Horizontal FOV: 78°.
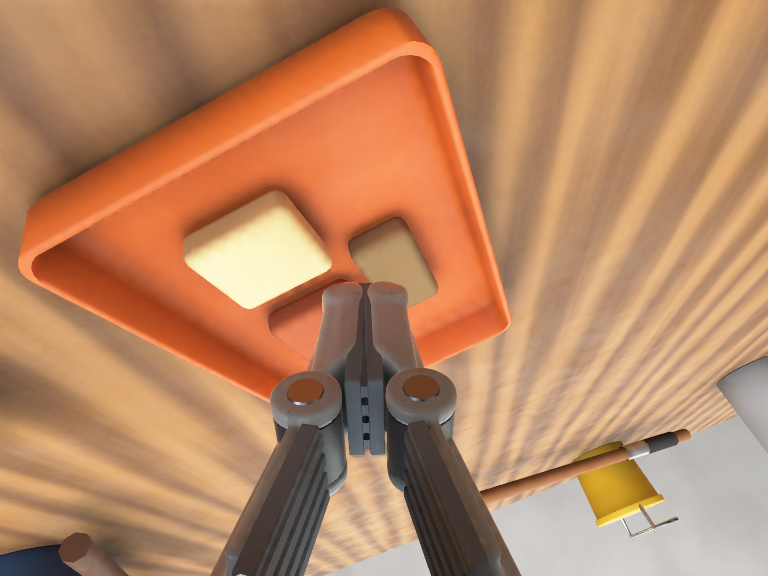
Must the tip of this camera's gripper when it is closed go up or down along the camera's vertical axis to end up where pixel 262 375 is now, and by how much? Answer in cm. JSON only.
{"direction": "down", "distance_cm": 2.9}

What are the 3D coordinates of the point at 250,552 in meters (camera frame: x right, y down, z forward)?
(-0.020, 0.040, 0.071)

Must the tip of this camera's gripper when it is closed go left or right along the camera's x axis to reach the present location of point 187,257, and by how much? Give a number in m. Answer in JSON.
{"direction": "left", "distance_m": 0.061}

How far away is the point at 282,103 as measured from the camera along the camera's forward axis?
12.0 centimetres

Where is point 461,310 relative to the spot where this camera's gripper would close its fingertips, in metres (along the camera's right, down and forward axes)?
(0.049, -0.003, 0.135)

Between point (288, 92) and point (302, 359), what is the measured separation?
167 mm

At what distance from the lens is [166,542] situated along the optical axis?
457 mm

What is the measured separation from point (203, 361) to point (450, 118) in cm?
13.7

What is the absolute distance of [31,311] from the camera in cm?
17.8

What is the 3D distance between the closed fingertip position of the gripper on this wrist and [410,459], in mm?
46

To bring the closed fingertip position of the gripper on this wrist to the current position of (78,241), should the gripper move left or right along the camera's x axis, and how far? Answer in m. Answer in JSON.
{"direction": "left", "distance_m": 0.095}

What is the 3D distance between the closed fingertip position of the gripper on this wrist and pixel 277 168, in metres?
0.067

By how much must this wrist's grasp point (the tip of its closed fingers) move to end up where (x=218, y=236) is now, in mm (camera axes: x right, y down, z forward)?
(-50, -33, 23)

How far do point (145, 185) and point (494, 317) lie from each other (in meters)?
0.192

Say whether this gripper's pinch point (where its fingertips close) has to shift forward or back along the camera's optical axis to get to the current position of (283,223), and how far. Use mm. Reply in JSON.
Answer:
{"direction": "forward", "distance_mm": 22}

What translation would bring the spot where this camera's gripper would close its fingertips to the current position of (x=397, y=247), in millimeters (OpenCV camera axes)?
(10, -32, 54)

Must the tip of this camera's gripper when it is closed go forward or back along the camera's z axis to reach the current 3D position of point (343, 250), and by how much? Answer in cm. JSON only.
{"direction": "forward", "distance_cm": 6.5}

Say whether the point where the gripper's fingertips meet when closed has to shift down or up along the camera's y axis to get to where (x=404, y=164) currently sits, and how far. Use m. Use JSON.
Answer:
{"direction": "up", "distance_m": 0.061}

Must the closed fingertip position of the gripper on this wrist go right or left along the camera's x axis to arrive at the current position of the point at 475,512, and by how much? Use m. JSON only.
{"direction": "right", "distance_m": 0.020}

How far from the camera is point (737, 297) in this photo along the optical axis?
413 millimetres
